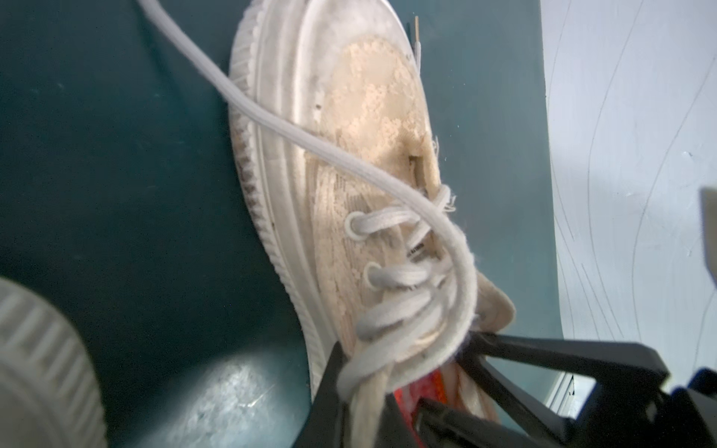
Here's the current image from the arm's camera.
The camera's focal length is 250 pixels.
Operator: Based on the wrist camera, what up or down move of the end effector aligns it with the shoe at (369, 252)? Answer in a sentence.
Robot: Jog 3.7 cm up.
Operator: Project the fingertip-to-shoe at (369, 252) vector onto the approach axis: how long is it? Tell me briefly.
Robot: Around 1.4 cm forward.
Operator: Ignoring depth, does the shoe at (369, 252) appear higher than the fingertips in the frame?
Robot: Yes.
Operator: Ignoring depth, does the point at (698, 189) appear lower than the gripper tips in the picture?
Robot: No.
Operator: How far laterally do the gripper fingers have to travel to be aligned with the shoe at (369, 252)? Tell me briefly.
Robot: 0.5 cm to the right, roughly.
